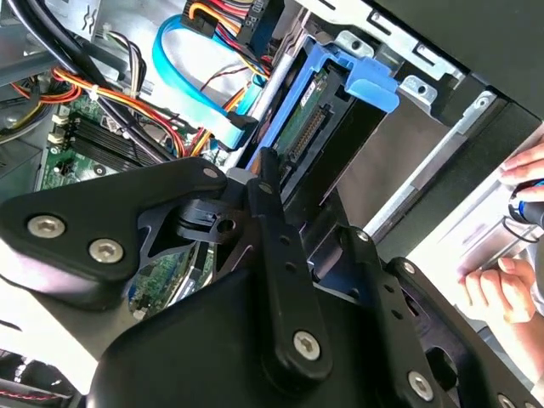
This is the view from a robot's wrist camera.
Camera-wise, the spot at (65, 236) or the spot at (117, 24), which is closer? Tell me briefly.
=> I'd say the spot at (65, 236).
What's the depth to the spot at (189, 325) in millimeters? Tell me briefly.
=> I'd say 65mm.
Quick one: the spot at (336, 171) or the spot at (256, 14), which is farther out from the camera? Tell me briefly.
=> The more distant is the spot at (336, 171).
